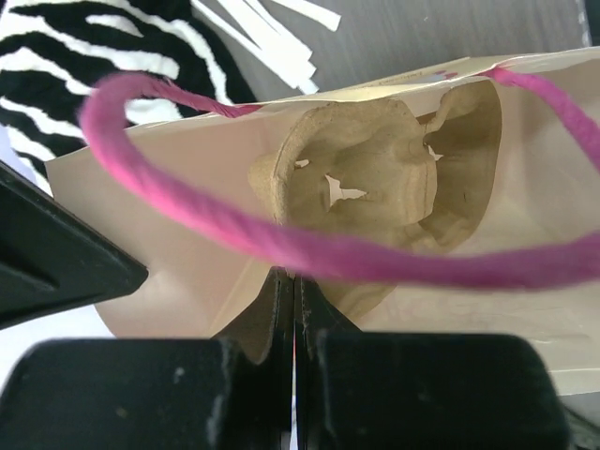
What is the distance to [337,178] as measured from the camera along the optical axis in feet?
0.594

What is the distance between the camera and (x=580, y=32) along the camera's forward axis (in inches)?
10.77

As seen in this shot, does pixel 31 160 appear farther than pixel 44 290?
Yes

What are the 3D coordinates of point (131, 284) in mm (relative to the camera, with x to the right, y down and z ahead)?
(-74, 25, 160)

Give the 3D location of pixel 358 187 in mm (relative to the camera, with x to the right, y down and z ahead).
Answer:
(29, -19, 183)

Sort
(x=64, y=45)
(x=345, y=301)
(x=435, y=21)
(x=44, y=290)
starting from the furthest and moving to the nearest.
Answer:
1. (x=64, y=45)
2. (x=435, y=21)
3. (x=345, y=301)
4. (x=44, y=290)

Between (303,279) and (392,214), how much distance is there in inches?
3.26

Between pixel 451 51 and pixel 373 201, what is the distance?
0.233 metres

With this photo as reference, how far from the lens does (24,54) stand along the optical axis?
1.460ft

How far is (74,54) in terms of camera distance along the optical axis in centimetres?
43.8

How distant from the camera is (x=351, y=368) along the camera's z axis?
0.106ft

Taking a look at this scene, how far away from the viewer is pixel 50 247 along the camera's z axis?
12.4 cm

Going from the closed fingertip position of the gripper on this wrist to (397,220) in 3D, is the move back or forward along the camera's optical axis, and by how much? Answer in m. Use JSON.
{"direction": "forward", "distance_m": 0.039}

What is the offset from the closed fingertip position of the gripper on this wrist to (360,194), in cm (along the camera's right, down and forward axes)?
(3.3, -3.4, 3.6)

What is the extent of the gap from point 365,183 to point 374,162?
0.037ft

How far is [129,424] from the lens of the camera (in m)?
0.029

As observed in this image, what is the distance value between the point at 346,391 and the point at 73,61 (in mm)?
538

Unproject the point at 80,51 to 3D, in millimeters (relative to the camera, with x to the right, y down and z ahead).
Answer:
(-265, -211, 437)

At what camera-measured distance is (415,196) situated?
0.181 meters

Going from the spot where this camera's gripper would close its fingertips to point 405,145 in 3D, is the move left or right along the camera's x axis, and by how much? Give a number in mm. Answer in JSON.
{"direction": "right", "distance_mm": 52}

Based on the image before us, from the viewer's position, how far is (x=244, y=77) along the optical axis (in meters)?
0.508

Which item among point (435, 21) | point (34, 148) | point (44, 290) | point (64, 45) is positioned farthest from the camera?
point (34, 148)

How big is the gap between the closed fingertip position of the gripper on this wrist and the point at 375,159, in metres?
0.069

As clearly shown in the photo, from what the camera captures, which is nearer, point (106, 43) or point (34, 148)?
point (106, 43)

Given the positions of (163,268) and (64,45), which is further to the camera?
(64,45)

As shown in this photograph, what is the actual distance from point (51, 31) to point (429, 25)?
16.92 inches

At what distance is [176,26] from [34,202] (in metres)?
0.463
